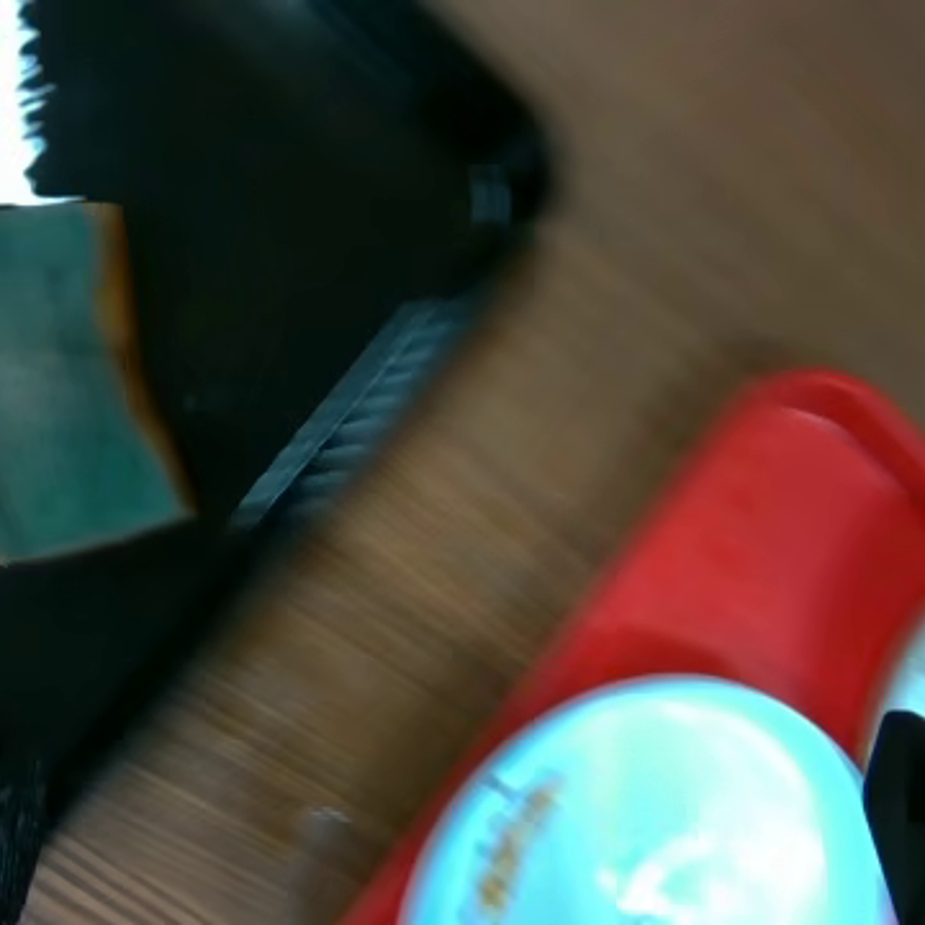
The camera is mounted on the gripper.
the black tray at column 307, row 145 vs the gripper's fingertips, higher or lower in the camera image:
higher
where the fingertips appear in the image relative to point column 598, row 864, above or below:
above
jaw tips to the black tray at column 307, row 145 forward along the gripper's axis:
8.2 in
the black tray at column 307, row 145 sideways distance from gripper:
left by 1.8 in
